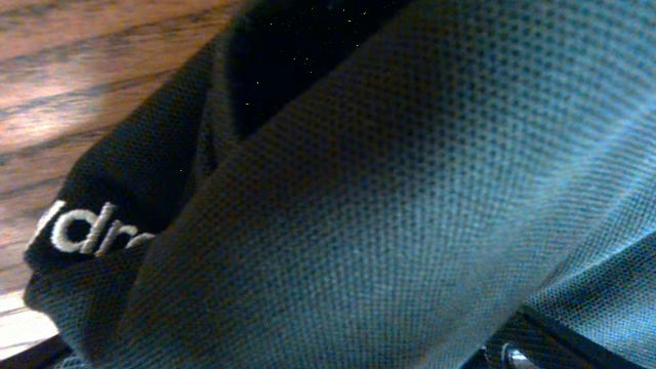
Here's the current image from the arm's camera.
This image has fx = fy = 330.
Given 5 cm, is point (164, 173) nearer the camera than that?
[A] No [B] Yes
[A]
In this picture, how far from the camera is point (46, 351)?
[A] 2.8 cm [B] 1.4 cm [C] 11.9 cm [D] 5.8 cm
[D]
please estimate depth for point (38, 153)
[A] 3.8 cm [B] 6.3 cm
[B]
